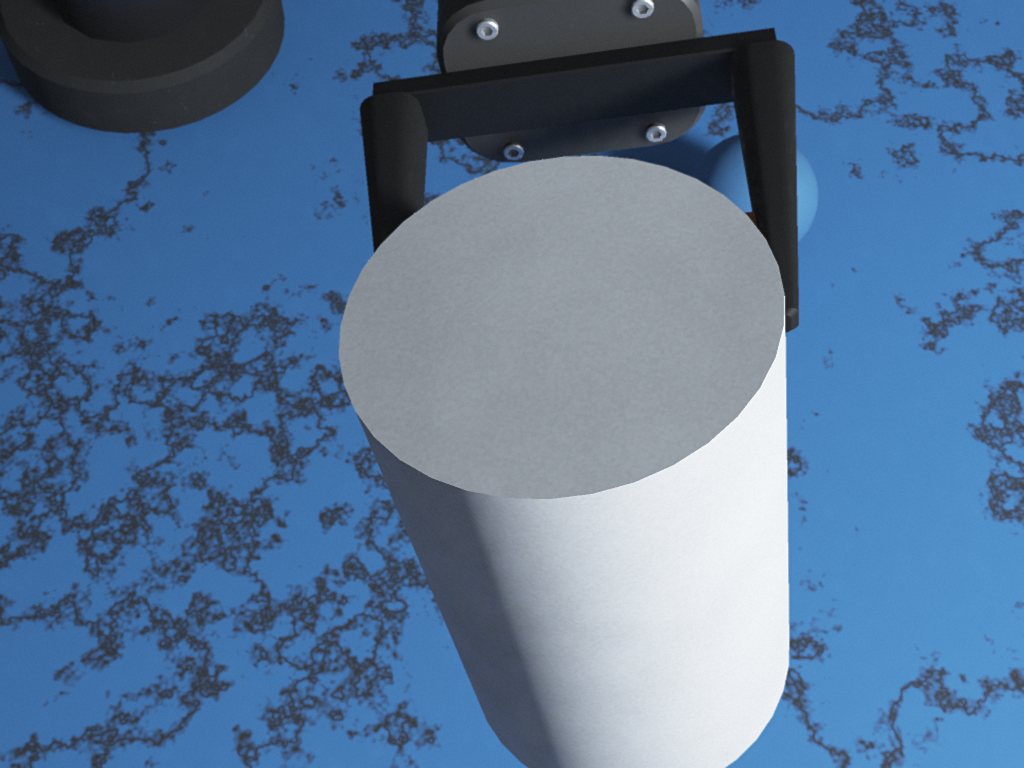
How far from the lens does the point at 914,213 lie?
2.079ft

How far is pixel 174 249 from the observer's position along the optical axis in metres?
0.620

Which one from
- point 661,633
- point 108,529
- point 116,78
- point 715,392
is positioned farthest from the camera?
point 116,78

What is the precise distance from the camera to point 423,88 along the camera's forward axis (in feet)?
1.002

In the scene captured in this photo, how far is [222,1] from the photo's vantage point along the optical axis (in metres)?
0.653

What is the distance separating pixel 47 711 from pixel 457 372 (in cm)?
37.6

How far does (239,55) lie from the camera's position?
643 mm

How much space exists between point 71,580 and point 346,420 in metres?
0.126

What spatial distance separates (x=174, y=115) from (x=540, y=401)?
0.503 metres

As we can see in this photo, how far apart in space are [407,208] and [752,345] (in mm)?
116

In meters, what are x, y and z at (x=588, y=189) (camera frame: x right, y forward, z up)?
(0.012, 0.213, 0.030)

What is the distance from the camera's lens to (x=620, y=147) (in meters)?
0.326

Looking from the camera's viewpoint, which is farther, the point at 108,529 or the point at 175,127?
the point at 175,127

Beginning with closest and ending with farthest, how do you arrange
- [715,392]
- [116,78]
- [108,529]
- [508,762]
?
[715,392], [508,762], [108,529], [116,78]

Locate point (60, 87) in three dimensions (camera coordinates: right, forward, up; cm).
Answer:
(-21.0, 63.2, 13.8)

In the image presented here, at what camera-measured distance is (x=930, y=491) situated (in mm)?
558

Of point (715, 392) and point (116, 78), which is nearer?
point (715, 392)

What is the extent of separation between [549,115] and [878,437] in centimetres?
31.0

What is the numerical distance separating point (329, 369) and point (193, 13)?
7.57 inches

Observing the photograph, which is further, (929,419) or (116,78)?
(116,78)

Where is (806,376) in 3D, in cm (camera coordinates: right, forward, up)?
(12.7, 58.7, 0.3)

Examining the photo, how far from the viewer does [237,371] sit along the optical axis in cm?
58.6

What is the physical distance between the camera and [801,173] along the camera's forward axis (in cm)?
58.0
